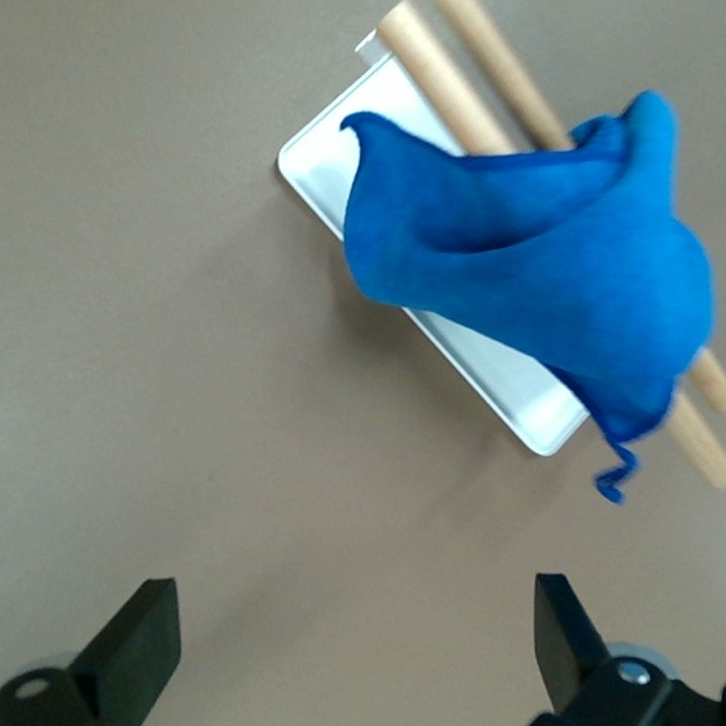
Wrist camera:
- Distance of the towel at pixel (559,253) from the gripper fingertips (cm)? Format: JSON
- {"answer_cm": 13.3}
